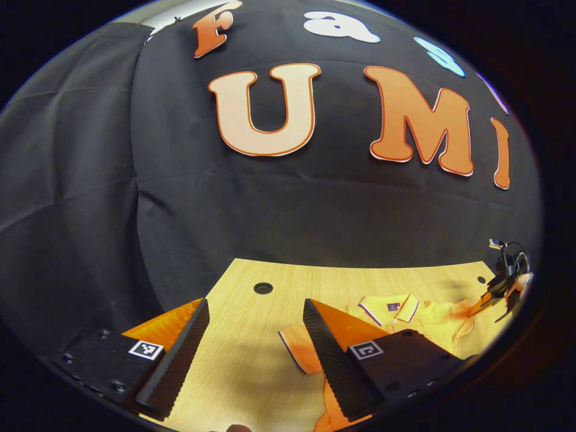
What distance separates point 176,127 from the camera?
48.0 centimetres

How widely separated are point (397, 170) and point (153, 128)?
749 millimetres

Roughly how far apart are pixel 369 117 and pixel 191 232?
0.663 m

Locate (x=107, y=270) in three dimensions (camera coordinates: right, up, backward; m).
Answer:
(-0.533, -0.190, -0.363)

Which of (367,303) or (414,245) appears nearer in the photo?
(367,303)

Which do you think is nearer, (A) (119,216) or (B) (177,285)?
(A) (119,216)

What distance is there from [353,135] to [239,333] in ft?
2.030

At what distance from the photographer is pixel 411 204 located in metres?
0.487

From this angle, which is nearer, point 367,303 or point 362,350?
point 362,350

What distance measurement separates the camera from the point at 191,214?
22.30 inches

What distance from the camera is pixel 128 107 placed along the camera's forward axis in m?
0.370

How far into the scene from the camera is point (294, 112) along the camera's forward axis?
0.439 m

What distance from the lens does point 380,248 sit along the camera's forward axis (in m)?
0.580

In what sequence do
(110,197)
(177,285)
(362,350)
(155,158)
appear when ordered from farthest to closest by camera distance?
(177,285)
(155,158)
(110,197)
(362,350)

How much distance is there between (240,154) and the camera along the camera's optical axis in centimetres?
52.8

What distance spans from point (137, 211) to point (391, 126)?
0.811m

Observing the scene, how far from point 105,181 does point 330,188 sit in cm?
65.5

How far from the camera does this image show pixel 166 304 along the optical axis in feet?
1.953

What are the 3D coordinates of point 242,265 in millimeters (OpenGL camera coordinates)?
(-164, -206, -664)

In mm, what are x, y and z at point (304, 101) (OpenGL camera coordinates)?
(57, 336, -416)

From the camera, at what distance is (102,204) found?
35.6 centimetres

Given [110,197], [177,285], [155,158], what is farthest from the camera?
[177,285]

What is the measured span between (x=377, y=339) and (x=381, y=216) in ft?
1.670
